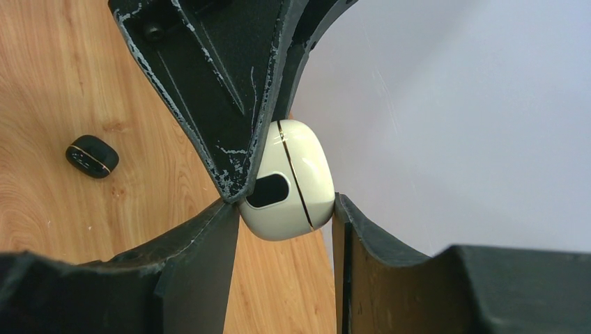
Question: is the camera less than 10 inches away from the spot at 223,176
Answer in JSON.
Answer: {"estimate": true}

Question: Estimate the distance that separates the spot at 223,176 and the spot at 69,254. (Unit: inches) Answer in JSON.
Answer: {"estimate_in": 12.8}

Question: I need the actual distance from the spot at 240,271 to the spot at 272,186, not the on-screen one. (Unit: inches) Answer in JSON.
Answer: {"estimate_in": 16.6}

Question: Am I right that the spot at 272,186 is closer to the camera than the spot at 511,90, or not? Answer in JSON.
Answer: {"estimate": true}

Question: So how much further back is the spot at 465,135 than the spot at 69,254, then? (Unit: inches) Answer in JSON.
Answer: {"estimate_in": 7.6}

